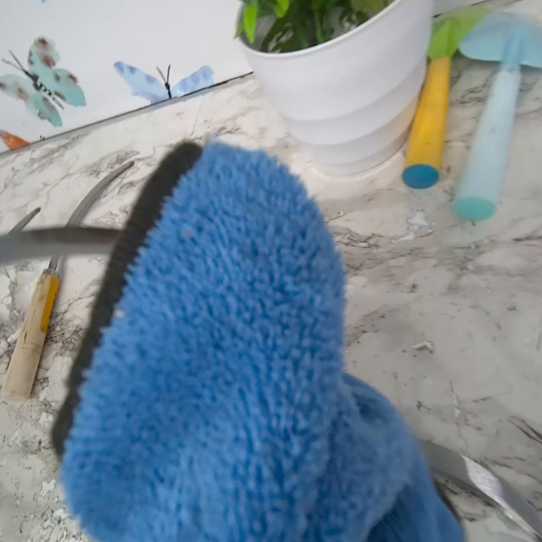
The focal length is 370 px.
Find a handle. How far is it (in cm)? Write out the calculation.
Location: (476, 199)
Opposite edges: (471, 220), (512, 66)
Span in the image = √((512 − 471)² + (220 − 66)²) = 159 px
Real span ≈ 10.8 cm
Distance from the camera = focal length × real span ÷ span in the image = 370 × 10.8 ÷ 159 = 25.1 cm
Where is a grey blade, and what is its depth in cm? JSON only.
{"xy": [451, 464], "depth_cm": 20.0}
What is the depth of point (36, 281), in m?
0.436
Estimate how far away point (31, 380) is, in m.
0.357
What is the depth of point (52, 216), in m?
0.484
